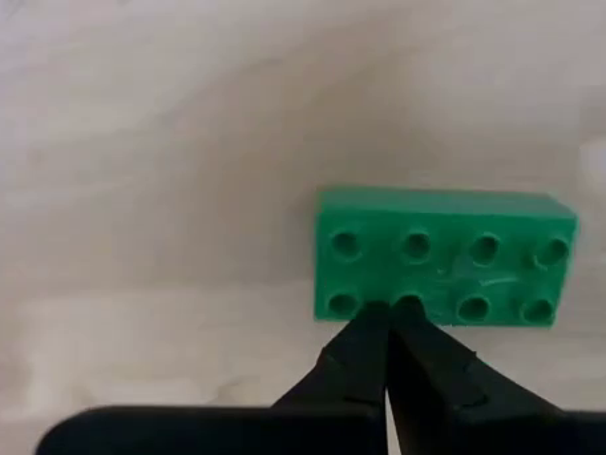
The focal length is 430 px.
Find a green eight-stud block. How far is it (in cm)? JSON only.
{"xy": [468, 250], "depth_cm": 10.5}
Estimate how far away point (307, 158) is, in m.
0.112
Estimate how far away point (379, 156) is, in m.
0.111
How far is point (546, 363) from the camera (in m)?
0.135
